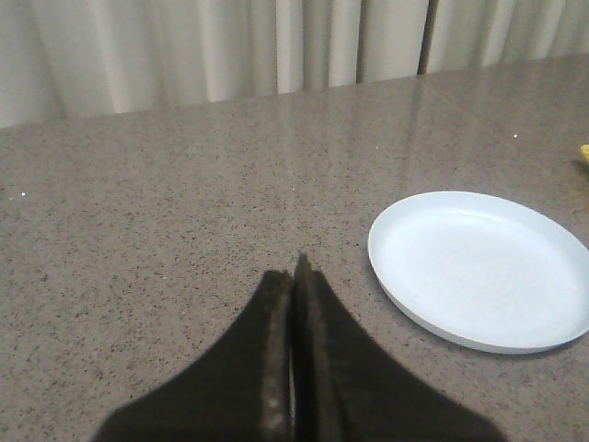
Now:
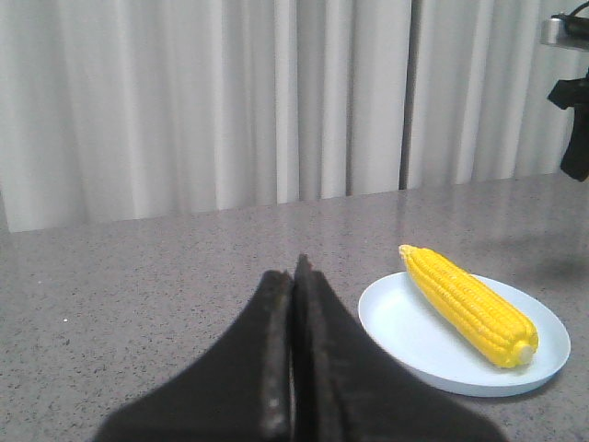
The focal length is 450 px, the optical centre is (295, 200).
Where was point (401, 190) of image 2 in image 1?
[420, 75]
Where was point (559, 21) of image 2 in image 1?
out of view
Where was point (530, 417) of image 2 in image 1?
[553, 377]
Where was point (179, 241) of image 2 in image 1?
[167, 145]
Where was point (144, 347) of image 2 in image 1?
[129, 285]
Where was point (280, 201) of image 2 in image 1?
[281, 90]
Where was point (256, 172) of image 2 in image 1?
[252, 56]
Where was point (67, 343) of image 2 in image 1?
[45, 278]
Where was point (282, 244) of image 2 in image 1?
[283, 150]
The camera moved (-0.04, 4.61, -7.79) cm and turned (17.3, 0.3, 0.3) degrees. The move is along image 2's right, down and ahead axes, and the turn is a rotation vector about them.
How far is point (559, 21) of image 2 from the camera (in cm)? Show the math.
In image 1: out of view, so can't triangulate
Estimated depth ≈ 44.8 cm
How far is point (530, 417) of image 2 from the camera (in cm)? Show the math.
In image 1: (553, 377)
Lens distortion: small
With the camera's turn undone = (553, 377) rotated by (-17.3, -0.3, -0.3) degrees = (601, 559)
Disparity in y = 559 - 417 = 142 px
Pixels from centre = 559 - 200 = 359 px
Depth = (focal length · move down - pixels from centre · move ahead) / disparity = (450 · 4.61 - 359 · (-7.79)) / 142 = (2074.5 - (-2796.61)) / 142 = 4871.11 / 142 = 34.3 cm
